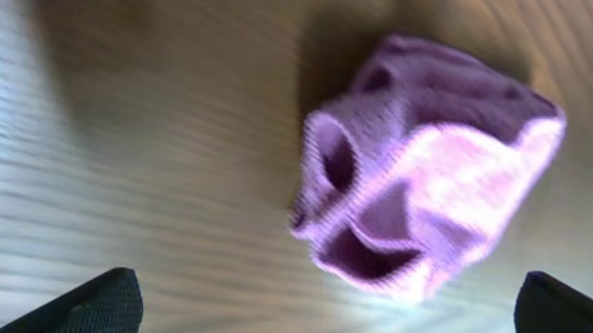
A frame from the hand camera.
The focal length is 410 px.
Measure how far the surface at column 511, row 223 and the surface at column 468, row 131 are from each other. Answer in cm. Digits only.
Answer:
19.5
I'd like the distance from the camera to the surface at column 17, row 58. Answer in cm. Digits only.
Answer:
12.6
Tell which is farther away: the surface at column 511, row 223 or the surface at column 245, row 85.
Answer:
surface at column 511, row 223
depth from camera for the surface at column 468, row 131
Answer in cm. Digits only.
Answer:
16.2
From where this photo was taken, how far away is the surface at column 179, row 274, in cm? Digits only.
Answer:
18.9
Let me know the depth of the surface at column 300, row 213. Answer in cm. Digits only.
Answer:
19.5
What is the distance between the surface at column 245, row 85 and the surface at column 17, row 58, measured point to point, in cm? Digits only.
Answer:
7.3
